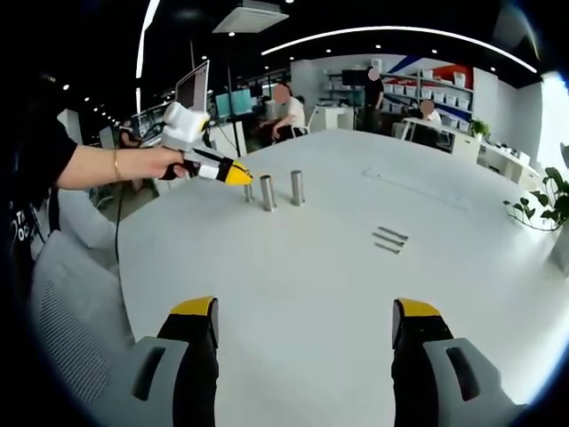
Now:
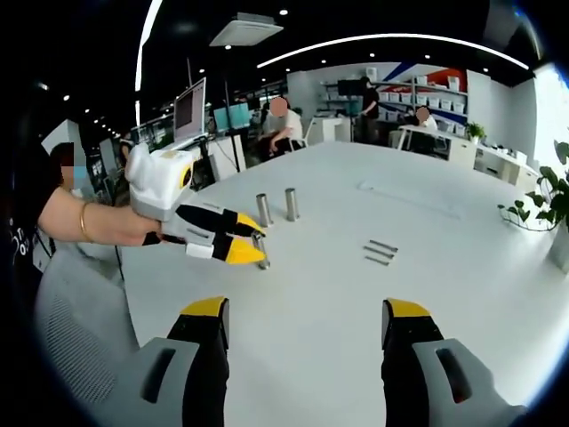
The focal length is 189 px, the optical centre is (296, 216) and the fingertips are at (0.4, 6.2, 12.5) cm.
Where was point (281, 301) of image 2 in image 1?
[283, 289]
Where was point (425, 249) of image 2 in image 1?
[434, 239]
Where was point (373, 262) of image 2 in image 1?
[383, 250]
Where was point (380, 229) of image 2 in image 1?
[389, 217]
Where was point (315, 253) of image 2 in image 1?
[321, 239]
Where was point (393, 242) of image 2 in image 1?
[403, 230]
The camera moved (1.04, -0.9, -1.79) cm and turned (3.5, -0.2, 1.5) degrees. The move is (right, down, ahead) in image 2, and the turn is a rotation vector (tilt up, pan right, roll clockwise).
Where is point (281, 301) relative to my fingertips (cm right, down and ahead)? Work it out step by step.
Match in image 1: (283, 289)
Lens distortion: small
With the camera's turn undone = (283, 289) rotated by (-3.5, 0.2, -1.5) degrees = (285, 303)
Shift in x = 285 - 281 = 4 px, too small to triangulate
Depth: about 22.2 cm
Right of the camera: about -1.9 cm
Down from the camera: about 10.7 cm
From the fingertips = (right, down, depth) - fingertips = (-1.9, 10.7, 22.2) - (0.4, 6.2, 12.5) = (-2.3, 4.5, 9.7) cm
Between the fingers? no
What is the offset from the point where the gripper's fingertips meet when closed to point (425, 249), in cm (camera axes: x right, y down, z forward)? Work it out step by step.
Match in image 1: (434, 239)
Lens distortion: too large to triangulate
Depth: about 26.4 cm
Right of the camera: about 22.0 cm
Down from the camera: about 5.6 cm
From the fingertips = (right, down, depth) - fingertips = (22.0, 5.6, 26.4) - (0.4, 6.2, 12.5) = (21.6, -0.6, 13.9) cm
Between the fingers? no
